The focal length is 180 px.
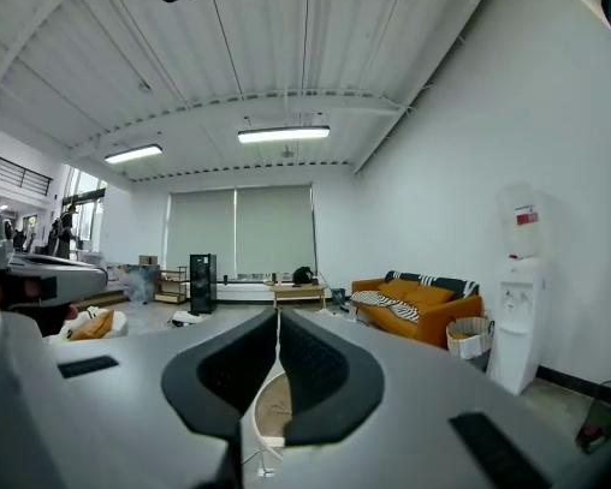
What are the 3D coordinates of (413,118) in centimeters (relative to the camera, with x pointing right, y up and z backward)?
(140.9, 153.0, -184.7)

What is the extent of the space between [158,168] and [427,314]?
489.5 centimetres

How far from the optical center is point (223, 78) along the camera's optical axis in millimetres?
1352

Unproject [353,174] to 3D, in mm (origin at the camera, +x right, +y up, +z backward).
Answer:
(1060, 1494, -3771)

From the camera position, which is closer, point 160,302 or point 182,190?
point 160,302

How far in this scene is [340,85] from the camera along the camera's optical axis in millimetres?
1659

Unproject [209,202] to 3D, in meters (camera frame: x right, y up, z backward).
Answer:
(-2.140, 0.928, -3.661)

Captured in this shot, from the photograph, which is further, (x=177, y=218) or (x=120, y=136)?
(x=177, y=218)

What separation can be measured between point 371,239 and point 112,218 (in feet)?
20.714

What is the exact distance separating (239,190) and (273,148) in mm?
1317

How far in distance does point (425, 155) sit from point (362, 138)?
1301 millimetres

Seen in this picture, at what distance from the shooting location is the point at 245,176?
3610 millimetres

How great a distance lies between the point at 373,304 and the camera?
2167 mm

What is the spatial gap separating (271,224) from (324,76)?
283.1cm

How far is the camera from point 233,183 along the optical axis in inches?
141.49

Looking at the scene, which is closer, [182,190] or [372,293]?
[372,293]

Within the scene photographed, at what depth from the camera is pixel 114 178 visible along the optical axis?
8.687 ft

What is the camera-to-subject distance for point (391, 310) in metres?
1.866

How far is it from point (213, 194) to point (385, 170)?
11.570 feet

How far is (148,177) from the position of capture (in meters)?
3.217

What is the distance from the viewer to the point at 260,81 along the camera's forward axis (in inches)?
58.42

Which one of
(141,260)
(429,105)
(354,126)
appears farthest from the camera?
(141,260)

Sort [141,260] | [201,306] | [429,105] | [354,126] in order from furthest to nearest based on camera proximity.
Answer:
[141,260] > [201,306] > [354,126] > [429,105]
